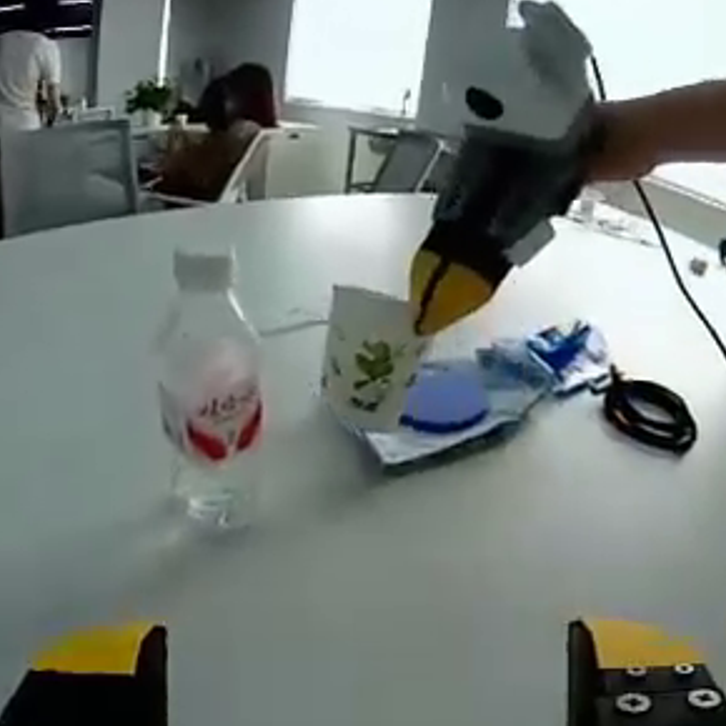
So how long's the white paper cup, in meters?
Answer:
0.085 m
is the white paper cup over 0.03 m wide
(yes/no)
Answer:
yes
